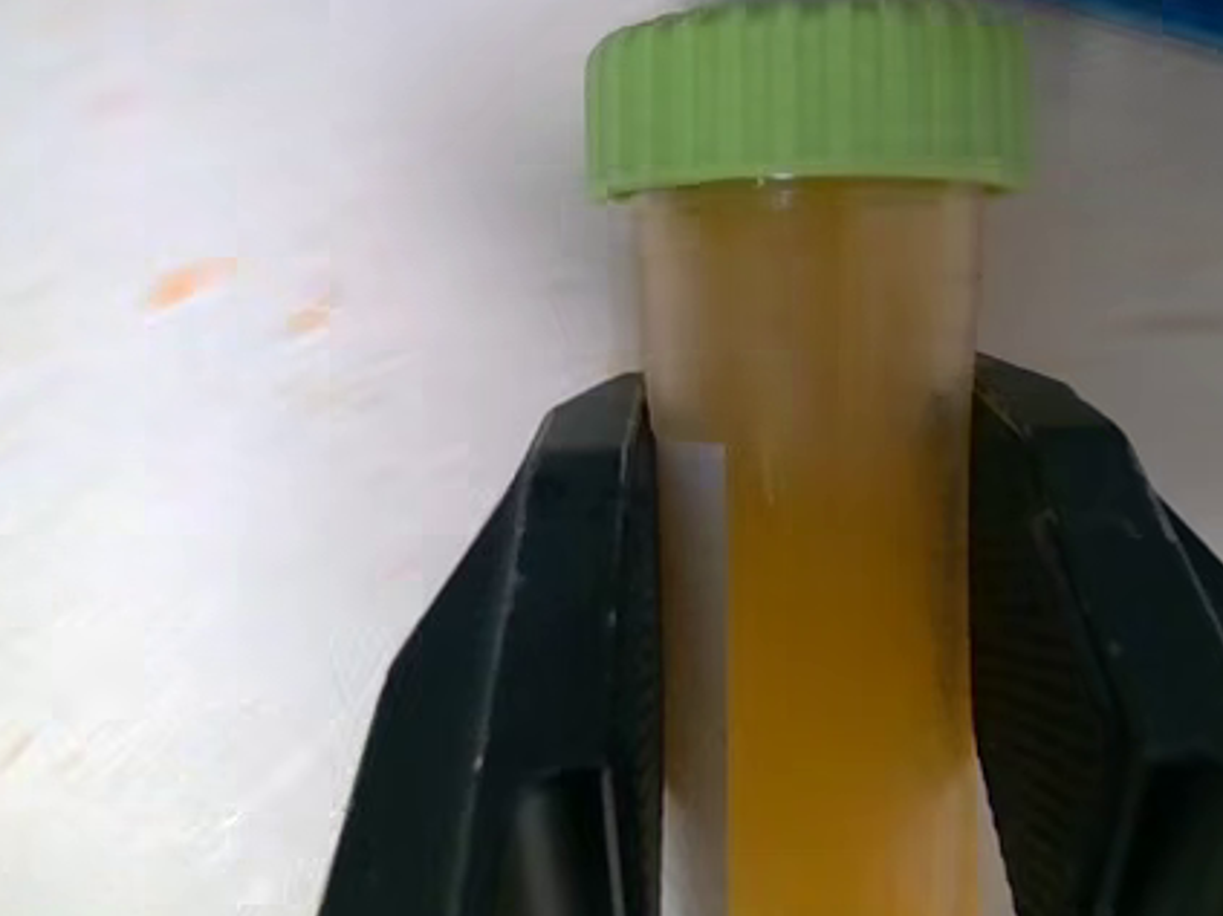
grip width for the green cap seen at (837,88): 1.1 centimeters.
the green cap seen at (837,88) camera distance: 7.5 centimeters.
